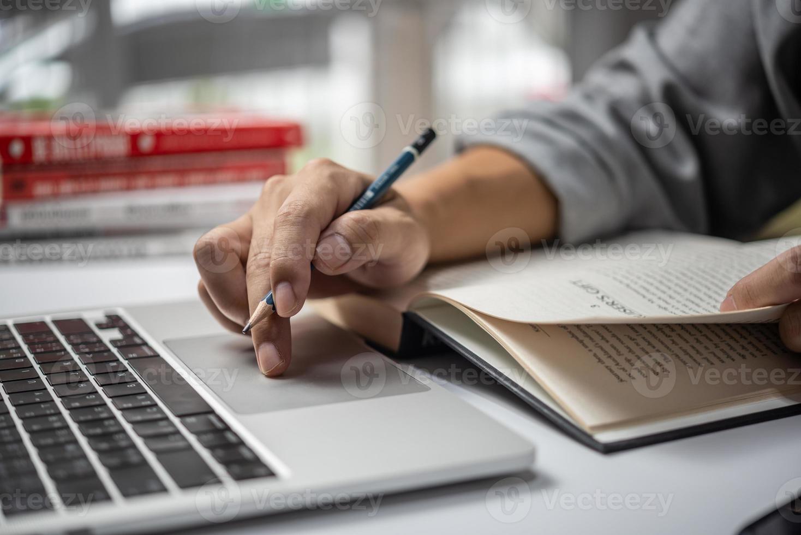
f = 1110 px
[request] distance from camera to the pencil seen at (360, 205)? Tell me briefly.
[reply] Maybe 546mm.
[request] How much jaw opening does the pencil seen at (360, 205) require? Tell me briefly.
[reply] My estimate is 8mm.
